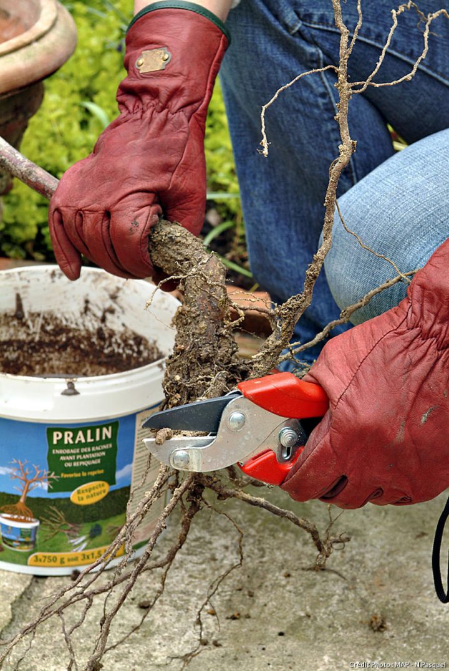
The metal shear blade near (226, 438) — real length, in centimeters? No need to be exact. In real life, the metal shear blade near (226, 438) is about 10 cm long.
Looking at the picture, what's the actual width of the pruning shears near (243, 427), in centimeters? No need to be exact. The pruning shears near (243, 427) measures 6 cm across.
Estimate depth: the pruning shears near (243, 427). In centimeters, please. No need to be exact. Measured from the camera, the pruning shears near (243, 427) is 74 cm away.
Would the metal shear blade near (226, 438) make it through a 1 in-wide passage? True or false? False
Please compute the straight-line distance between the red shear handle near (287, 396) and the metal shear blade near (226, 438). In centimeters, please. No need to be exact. Measured point to point, the red shear handle near (287, 396) and the metal shear blade near (226, 438) are 5 cm apart.
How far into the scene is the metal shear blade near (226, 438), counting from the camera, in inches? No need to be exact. Measured from the camera, the metal shear blade near (226, 438) is 29 in away.
